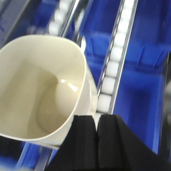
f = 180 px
### I'm trying to tell which is farther from the camera, the spot at pixel 150,68 or the roller rail at pixel 116,60. Reply in plain English.
My answer is the spot at pixel 150,68.

### Depth estimate for the spot at pixel 136,53, please. A rough figure will do. Reply in plain English.
Its depth is about 69cm.

### What is the depth value of the spot at pixel 91,92? A rough figure will do. Reply in plain English.
The spot at pixel 91,92 sits about 26cm away.

### Give me the depth of the bin at pixel 36,89. A rough figure will do. Reply in plain English.
It's 34cm away.

### Estimate depth: the spot at pixel 32,39. A rough figure will do. Reply in plain English.
The spot at pixel 32,39 sits about 25cm away.

